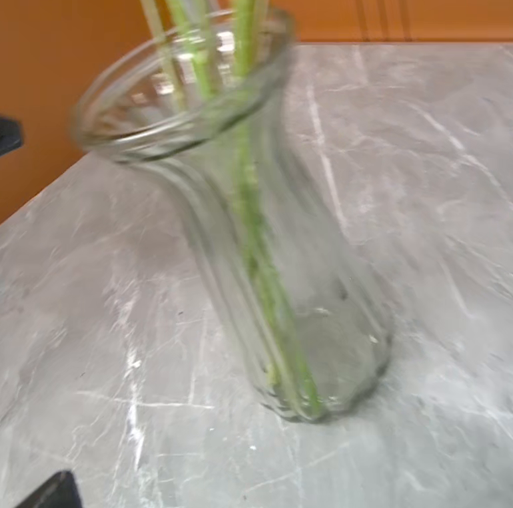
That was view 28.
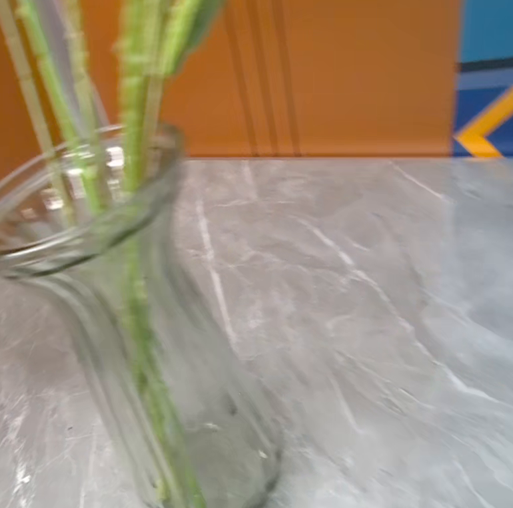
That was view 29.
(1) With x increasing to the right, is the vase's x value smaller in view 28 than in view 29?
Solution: No
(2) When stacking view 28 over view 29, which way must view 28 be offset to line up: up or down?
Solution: Down
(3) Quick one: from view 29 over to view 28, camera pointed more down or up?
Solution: Down
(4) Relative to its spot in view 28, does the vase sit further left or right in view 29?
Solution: Left
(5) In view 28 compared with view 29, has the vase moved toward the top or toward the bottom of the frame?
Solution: Toward the top
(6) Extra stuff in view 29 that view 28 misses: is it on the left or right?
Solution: Right
